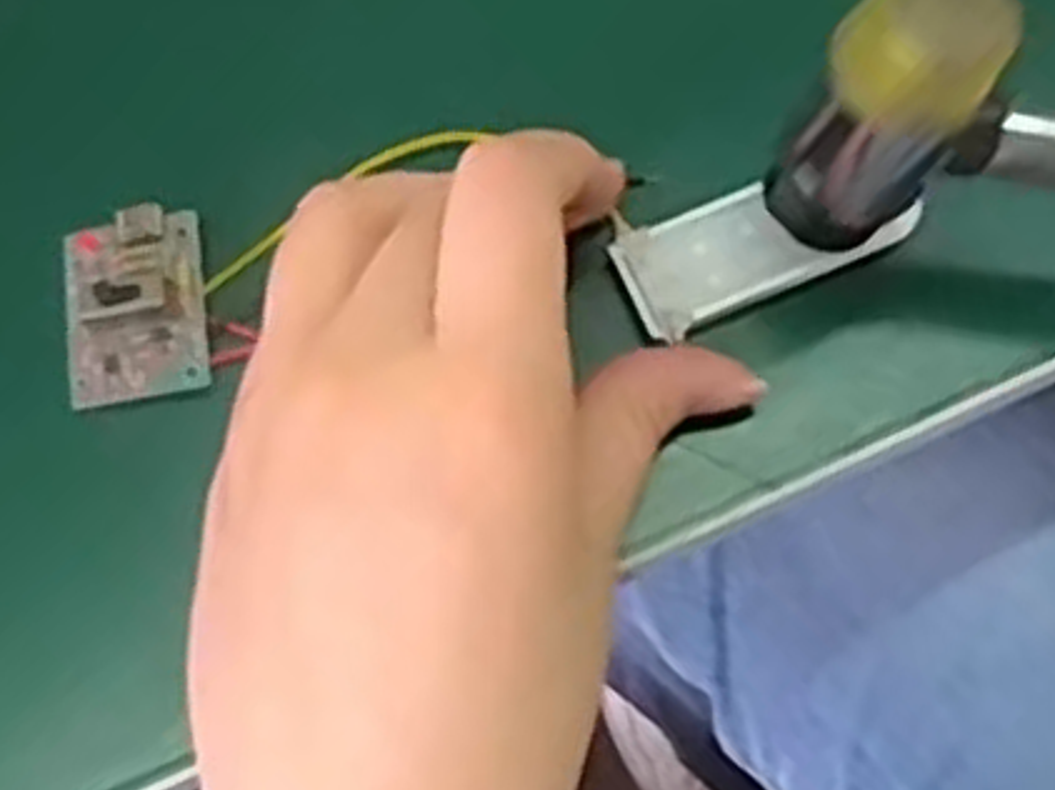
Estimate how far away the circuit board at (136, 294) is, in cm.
28.6
